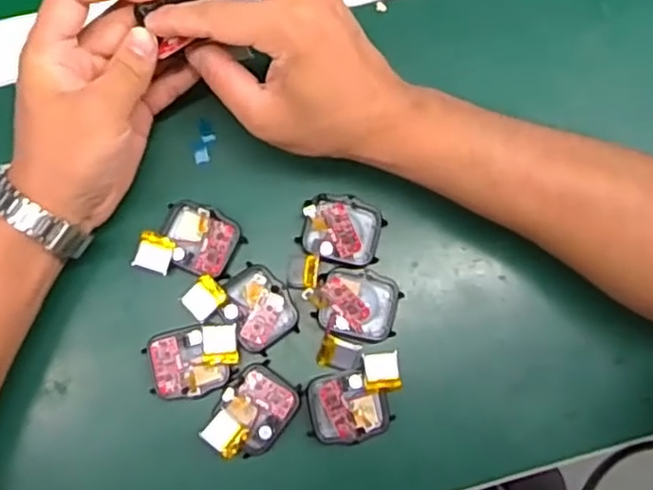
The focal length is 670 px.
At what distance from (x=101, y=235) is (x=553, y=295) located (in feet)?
0.87

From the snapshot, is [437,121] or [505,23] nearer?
[437,121]

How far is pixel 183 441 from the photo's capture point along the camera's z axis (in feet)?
1.22

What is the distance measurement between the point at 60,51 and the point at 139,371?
0.17 m

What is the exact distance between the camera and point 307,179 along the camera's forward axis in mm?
409

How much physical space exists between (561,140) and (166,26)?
0.684 ft

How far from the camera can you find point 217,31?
32.0 cm

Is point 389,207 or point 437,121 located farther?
point 389,207

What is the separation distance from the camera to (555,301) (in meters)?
0.40

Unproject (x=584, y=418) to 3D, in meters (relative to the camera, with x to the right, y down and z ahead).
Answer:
(0.150, 0.101, 0.391)

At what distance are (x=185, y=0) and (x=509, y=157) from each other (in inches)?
7.15

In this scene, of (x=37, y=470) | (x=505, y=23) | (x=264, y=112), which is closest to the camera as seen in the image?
(x=264, y=112)

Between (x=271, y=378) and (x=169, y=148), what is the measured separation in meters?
0.15

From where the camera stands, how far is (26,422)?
14.76 inches

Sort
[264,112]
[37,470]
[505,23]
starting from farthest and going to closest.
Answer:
[505,23] → [37,470] → [264,112]

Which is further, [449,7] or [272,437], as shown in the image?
[449,7]

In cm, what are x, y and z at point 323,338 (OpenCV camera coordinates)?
(-0.2, 5.4, 38.7)

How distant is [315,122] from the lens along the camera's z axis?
331 millimetres

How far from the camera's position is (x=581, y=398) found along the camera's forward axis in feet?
1.28

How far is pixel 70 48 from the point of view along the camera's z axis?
0.34 m

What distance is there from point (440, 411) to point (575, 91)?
21.0cm

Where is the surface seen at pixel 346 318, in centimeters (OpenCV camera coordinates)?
(1.1, 4.1, 37.8)

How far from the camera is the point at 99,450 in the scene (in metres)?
0.37
